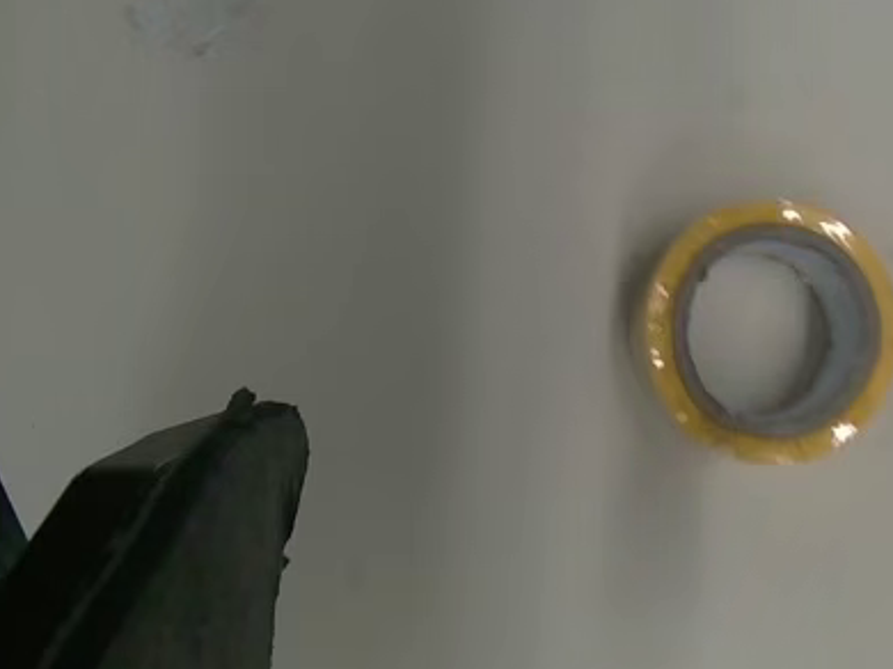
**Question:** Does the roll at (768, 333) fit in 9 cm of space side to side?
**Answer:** Yes

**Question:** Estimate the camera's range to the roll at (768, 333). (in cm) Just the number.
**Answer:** 15.8

